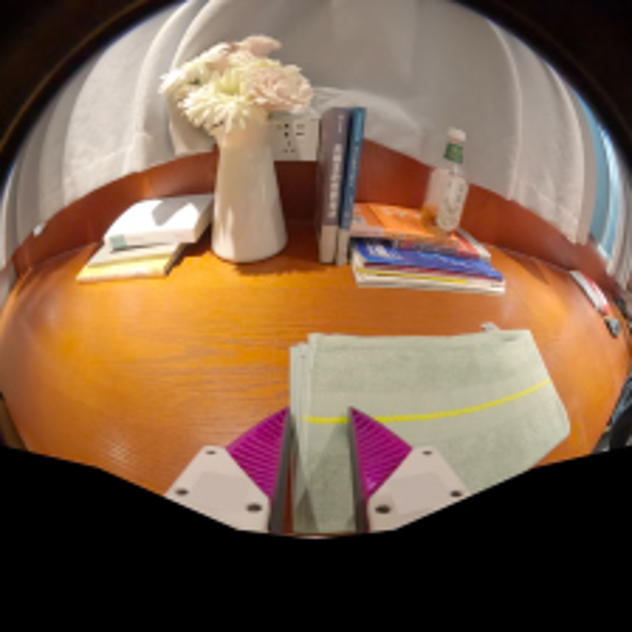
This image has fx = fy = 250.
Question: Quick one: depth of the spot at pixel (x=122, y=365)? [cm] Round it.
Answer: It's roughly 22cm from the lens.

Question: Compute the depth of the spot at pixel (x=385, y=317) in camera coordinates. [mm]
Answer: 299mm from the camera.

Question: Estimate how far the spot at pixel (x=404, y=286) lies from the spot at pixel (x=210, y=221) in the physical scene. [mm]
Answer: approx 369mm

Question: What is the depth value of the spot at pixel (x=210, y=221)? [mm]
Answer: 420mm.

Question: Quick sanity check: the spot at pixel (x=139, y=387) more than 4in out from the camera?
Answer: Yes

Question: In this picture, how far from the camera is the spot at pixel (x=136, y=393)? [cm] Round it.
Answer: I'd estimate 20cm.

